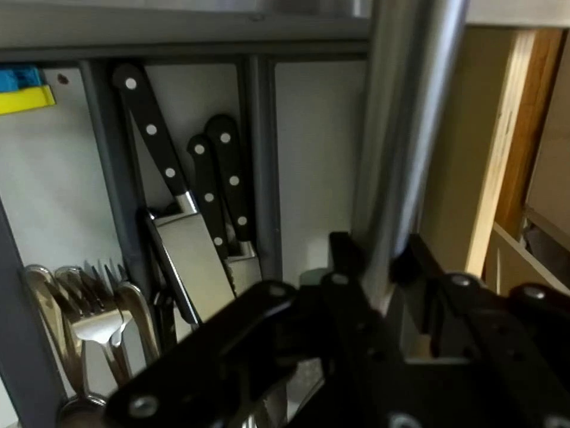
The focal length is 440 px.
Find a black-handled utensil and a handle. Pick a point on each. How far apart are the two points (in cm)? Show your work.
Black-handled utensil: at (208, 192), depth ≈ 34.3 cm
Handle: at (221, 129), depth ≈ 32.4 cm
Gap across the image ≈ 4.7 cm
Depth gap = 34.3 - 32.4 = 1.9 cm
Total distance = sqrt(gap across the image^2 + depth gap^2) = sqrt(4.7^2 + 1.9^2) = 5.1 cm
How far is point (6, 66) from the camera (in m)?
0.283
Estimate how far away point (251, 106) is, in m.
0.309
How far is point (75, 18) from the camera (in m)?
0.185
